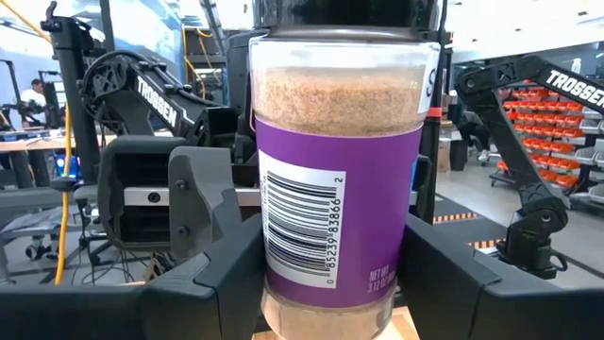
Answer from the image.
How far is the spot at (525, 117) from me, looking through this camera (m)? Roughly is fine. 3.50 metres
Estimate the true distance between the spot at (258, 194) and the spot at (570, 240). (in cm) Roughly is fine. 323 centimetres
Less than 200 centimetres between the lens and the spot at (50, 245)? no
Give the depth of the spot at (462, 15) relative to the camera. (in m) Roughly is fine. 4.54 metres
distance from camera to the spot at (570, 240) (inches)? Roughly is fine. 97 inches
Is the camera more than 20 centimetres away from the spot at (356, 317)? no
